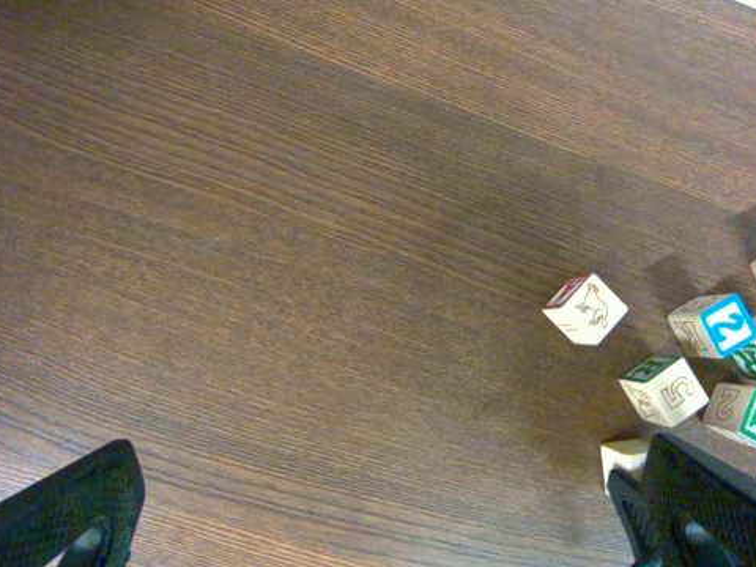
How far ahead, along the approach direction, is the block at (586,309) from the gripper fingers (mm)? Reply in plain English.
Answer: The approach-axis offset between the TCP and the block at (586,309) is 187mm.
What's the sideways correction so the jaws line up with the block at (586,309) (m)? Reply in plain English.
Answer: The lateral offset of the block at (586,309) from the gripper fingertips is 0.109m right.
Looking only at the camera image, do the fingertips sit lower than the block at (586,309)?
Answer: Yes.
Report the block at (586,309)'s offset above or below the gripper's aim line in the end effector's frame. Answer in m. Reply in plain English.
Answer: For the arm to point straight at the block at (586,309), its up/down shift in the tool frame is 0.069m down.
